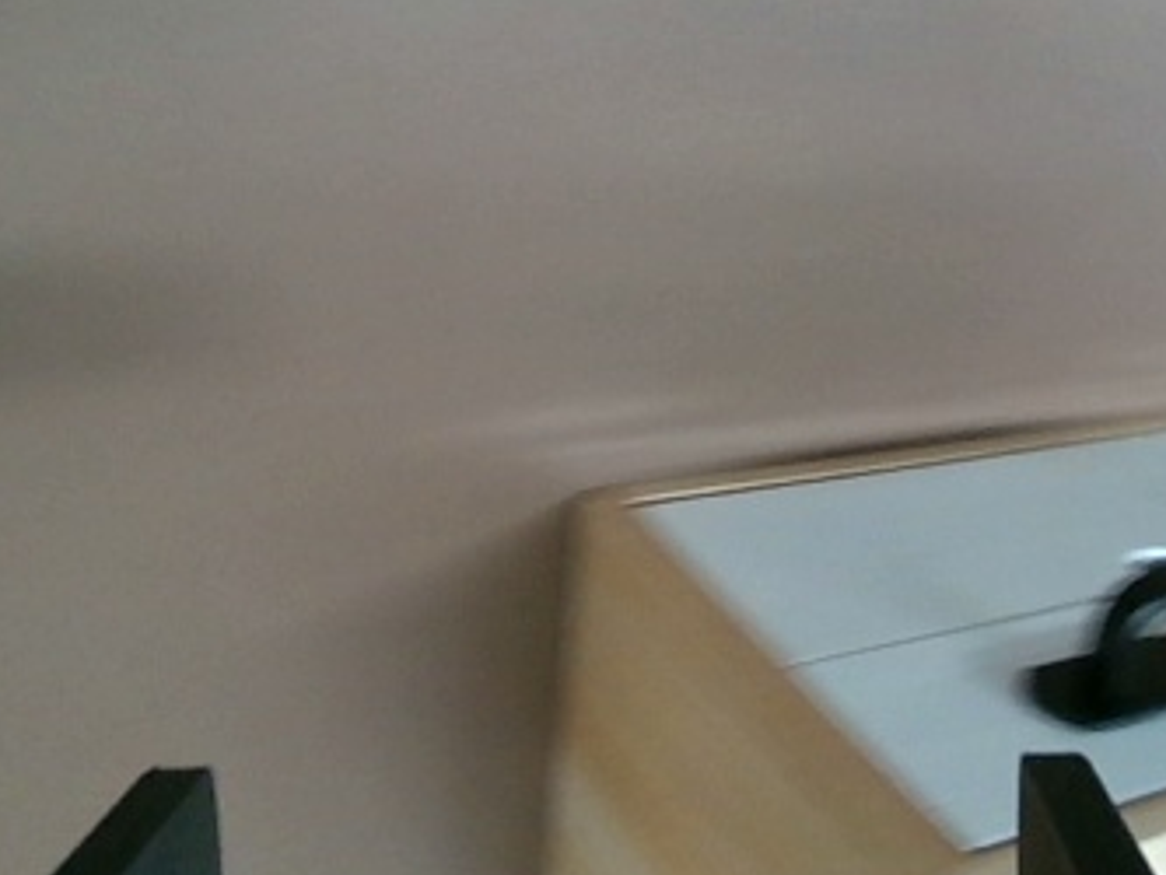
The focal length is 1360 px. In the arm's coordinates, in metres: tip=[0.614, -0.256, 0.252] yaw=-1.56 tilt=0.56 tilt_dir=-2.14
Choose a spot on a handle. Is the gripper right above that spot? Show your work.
Handle: pixel (1132, 677)
Where the gripper would land: (243, 198)
Gap right in the picture ≈ 0.185 m
Gap up in the picture ≈ -0.119 m
Picture right, in the arm's axes = (cos(yaw), sin(yaw)) = (cos(-1.56), sin(-1.56)) = (0.011, -1.000)
Picture up, in the arm's axes = (-sin(yaw), cos(yaw)) = (1.000, 0.011)
Move = gap right × picture right + gap up × picture up = 0.185 × (0.011, -1.000) + (-0.119) × (1.000, 0.011) = (-0.117, -0.186) m
New position = tip + move = (0.614, -0.256) + (-0.117, -0.186) = (0.497, -0.442) m
Distance to move = √((-0.117)² + (-0.186)²) = 0.220 m
Lined up (within 0.02 m)? 0.220 ≥ 0.02, so no
